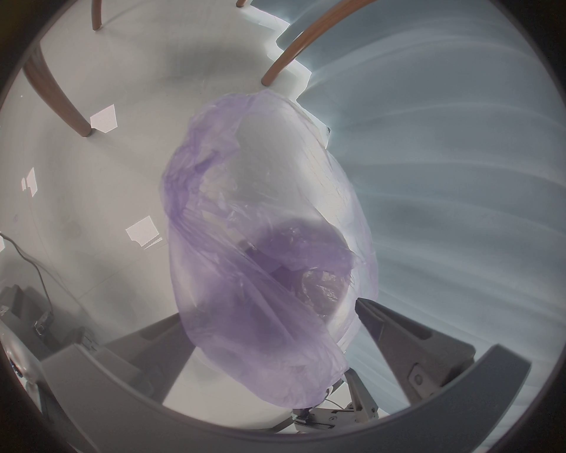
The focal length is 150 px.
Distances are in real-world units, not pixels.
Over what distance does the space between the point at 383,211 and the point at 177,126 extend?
52.8 centimetres

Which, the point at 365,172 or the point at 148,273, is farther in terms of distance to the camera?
the point at 365,172

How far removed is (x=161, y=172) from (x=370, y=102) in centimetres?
46.7

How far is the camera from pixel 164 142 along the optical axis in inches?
8.90

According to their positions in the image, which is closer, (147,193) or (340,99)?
(147,193)

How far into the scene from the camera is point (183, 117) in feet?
0.762

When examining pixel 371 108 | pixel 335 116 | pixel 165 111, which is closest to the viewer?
pixel 165 111

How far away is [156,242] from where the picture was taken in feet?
0.820

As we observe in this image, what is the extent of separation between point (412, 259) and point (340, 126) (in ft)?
1.500

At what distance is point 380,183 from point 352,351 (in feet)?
3.371

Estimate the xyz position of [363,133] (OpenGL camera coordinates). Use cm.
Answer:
(19.9, 23.0, -30.9)

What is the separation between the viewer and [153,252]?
9.78 inches

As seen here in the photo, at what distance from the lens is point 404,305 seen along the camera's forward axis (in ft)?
1.307

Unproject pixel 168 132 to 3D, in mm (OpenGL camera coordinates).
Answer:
(-224, 186, -225)

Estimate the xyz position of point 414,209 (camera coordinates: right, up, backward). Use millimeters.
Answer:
(332, 46, -308)

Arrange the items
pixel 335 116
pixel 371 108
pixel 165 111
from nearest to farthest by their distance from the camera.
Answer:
pixel 165 111 < pixel 371 108 < pixel 335 116

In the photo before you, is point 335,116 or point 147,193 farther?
point 335,116

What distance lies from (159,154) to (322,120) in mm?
417

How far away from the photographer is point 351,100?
0.273m

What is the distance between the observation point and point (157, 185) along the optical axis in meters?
0.236

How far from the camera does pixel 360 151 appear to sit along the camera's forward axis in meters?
0.309

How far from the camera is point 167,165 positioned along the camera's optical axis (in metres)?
0.237

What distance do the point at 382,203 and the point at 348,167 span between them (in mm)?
146
